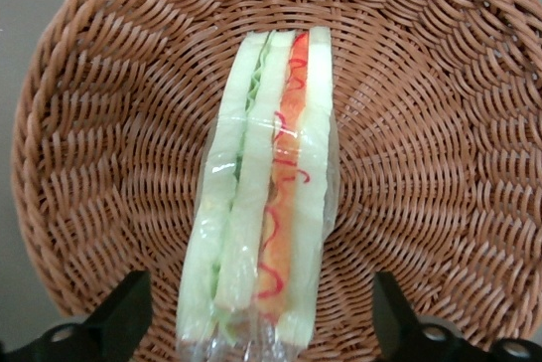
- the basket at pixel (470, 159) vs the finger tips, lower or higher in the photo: Higher.
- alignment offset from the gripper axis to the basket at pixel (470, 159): Right 119 millimeters and up 38 millimeters.
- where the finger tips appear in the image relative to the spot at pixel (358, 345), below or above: Above.
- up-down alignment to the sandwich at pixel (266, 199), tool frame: Up 39 millimeters.
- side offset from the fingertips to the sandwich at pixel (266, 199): Right 2 millimeters.
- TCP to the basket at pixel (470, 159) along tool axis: 74 millimeters.
